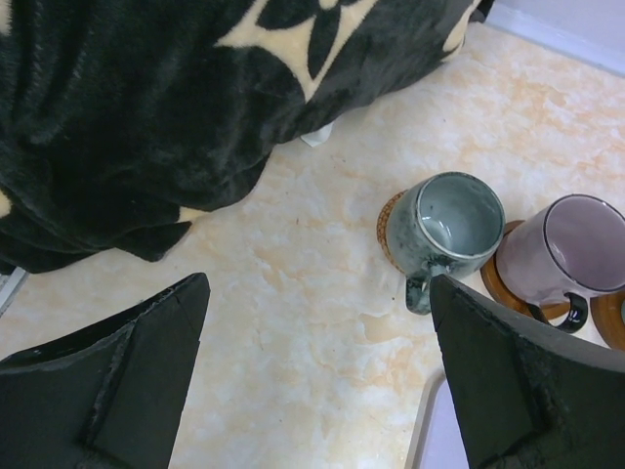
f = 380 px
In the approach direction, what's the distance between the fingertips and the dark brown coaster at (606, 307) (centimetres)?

approximately 12 cm

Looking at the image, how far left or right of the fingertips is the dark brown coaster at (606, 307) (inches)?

12 in right

